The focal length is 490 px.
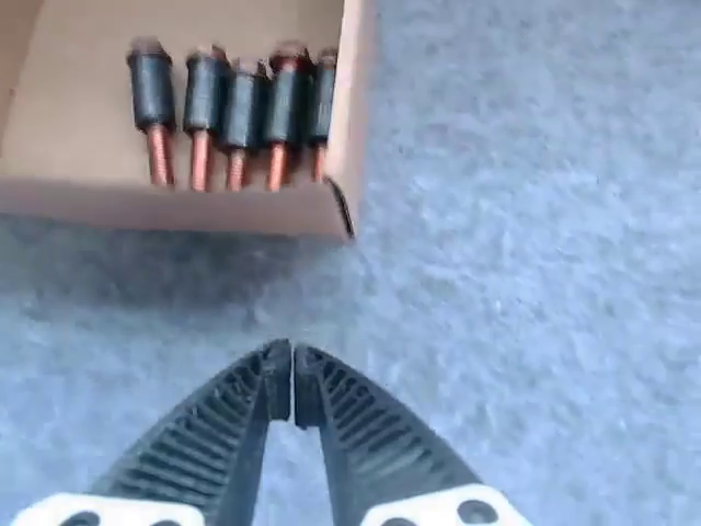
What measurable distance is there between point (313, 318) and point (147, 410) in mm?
79

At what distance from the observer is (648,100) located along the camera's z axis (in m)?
0.207

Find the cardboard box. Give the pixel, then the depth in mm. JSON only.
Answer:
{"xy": [163, 208], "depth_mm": 193}

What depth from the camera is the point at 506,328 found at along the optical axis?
193 mm

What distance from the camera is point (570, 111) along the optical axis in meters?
0.210

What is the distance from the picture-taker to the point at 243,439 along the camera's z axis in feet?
0.308

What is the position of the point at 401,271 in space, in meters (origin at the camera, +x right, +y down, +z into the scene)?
(0.018, 0.003, 0.205)

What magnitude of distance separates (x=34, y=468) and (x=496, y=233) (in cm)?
21.5

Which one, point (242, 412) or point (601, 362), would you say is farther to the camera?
point (601, 362)

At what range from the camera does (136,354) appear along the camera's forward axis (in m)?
0.213

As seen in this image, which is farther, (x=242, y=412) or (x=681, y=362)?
(x=681, y=362)

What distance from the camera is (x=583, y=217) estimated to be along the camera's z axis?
199 mm

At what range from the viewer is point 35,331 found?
0.223 metres

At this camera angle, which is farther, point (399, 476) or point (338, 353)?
point (338, 353)

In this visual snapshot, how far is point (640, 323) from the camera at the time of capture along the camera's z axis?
188 mm

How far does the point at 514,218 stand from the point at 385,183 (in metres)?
0.056

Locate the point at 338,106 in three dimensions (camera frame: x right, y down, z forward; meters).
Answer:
(-0.006, -0.049, 0.155)

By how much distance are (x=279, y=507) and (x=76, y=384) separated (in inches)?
4.06
